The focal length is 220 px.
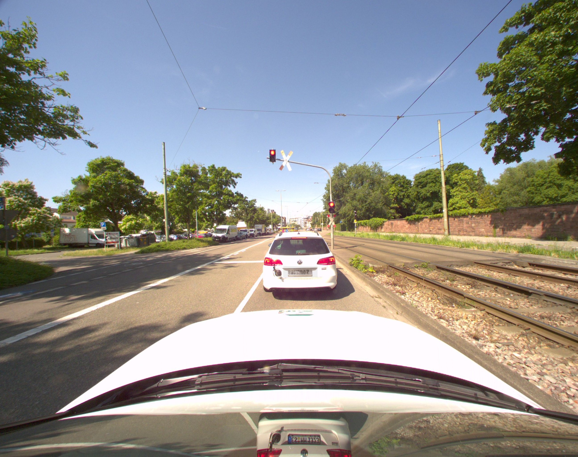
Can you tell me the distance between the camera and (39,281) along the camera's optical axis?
8.42m

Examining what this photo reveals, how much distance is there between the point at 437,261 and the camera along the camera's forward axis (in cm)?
794

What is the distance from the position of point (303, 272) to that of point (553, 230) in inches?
639

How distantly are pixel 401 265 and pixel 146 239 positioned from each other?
30.5m

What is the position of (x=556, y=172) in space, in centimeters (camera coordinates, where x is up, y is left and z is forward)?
(296, -1436, 1180)

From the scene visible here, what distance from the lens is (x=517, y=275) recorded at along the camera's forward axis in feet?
20.4

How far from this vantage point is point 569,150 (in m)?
10.3

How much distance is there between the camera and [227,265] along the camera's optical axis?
923 cm

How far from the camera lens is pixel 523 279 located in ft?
18.7

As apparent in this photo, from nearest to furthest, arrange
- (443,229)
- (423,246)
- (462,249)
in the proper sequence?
(462,249) → (423,246) → (443,229)

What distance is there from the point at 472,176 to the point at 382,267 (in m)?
80.0

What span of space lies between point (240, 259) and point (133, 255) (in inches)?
461

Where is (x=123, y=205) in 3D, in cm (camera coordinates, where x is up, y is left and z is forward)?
(262, 2049, 2620)

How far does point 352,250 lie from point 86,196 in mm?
25794

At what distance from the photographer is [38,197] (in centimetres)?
2982

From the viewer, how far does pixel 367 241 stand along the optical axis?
19.4 m

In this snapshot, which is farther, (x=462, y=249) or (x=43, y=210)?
(x=43, y=210)

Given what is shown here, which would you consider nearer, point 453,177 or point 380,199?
point 380,199

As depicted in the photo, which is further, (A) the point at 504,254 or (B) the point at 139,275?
(A) the point at 504,254

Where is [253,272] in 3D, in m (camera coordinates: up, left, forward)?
(-1.57, 1.38, 7.60)

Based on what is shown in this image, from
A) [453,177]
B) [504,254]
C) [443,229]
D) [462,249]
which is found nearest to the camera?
[504,254]

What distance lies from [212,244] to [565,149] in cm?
2813

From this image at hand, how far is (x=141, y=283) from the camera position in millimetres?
6344
